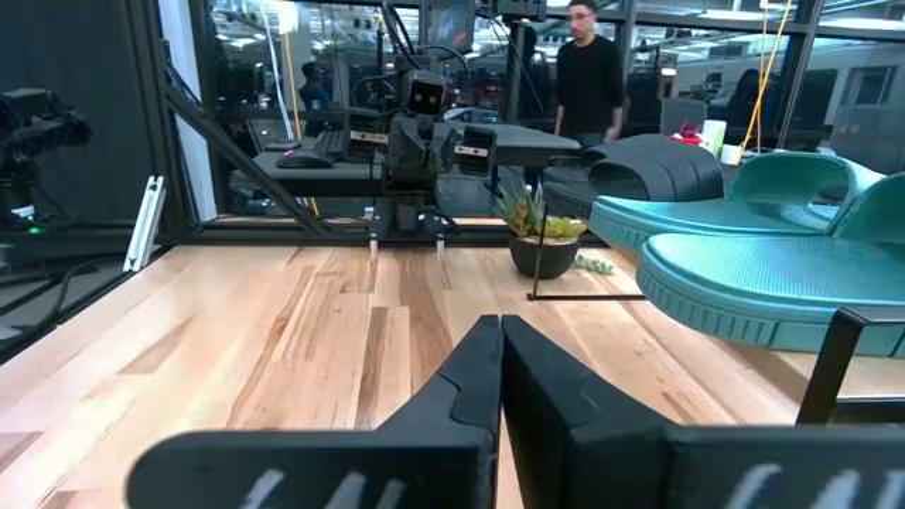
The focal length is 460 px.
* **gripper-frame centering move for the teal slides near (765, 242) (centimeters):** 15 to the right, 2 down
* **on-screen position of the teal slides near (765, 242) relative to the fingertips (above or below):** above
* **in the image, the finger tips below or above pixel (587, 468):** above
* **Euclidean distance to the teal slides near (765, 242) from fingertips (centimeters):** 20
